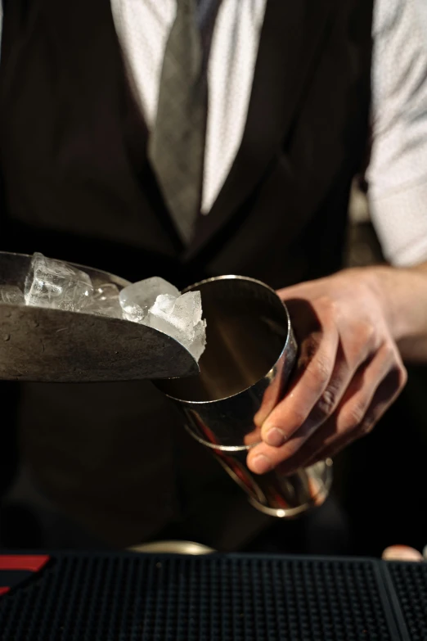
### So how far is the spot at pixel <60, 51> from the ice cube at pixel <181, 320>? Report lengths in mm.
Approx. 347 millimetres.

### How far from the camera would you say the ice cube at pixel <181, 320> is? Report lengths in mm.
Approx. 497 millimetres.

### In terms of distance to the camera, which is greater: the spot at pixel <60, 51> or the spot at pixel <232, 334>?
The spot at pixel <60, 51>.

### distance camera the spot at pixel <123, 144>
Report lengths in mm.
Approx. 746 millimetres.

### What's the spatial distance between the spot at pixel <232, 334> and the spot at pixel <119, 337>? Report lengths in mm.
Approx. 153 millimetres.

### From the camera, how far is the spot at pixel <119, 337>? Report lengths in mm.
Approx. 438 millimetres.

